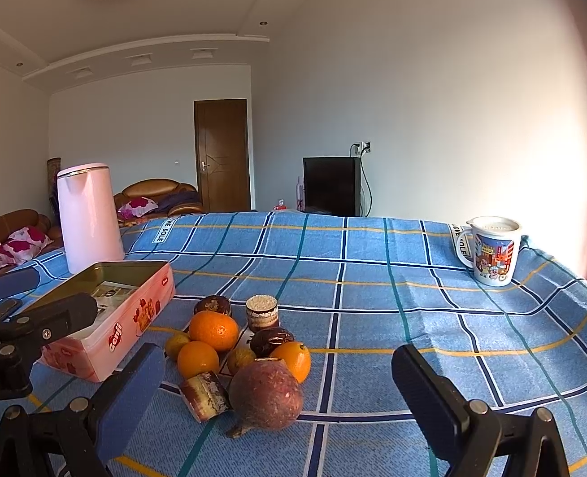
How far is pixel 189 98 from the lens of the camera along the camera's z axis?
3.85 metres

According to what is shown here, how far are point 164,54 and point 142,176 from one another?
6.442ft

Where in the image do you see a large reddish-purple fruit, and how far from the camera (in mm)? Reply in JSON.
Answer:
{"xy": [266, 394], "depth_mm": 144}

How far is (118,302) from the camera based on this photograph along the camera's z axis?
32.0 centimetres

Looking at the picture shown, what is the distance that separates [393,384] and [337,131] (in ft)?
7.00

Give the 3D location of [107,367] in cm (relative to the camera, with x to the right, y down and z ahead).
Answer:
(-16.9, 11.4, 18.8)

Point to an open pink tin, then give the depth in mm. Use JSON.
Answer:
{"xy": [113, 329], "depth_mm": 209}

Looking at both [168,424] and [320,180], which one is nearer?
[168,424]

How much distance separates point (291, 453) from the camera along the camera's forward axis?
13.5 cm

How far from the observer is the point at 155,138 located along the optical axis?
3768mm

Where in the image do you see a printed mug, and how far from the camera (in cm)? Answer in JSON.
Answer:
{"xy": [493, 249], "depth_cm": 34.3}

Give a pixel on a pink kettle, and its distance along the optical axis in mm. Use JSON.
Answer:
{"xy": [88, 218], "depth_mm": 423}

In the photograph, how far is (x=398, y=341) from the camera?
24.6 centimetres

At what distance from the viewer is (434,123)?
1.20m

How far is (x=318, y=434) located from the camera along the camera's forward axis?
15.0 cm

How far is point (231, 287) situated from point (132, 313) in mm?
152

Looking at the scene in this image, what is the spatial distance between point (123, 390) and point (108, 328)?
0.18 metres

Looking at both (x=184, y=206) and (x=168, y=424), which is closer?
(x=168, y=424)

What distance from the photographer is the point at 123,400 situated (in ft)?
0.20

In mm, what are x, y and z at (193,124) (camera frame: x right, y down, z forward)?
(-1575, -1887, 3989)
